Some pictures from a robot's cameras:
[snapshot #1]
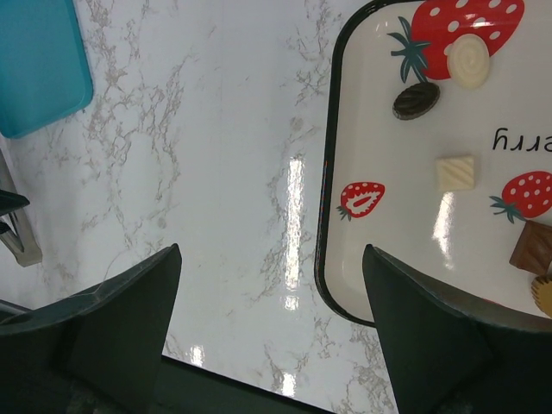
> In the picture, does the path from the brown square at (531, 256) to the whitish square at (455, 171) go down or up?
up
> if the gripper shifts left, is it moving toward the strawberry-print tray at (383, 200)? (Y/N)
N.
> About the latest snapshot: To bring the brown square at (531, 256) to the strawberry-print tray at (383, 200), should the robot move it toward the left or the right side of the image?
left
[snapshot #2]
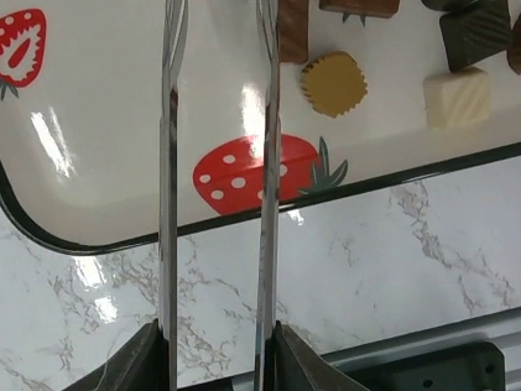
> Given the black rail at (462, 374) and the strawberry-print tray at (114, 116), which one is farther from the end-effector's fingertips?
black rail
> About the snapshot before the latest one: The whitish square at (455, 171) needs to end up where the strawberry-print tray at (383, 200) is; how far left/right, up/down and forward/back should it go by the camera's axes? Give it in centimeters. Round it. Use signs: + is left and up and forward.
[4, -2, 4]
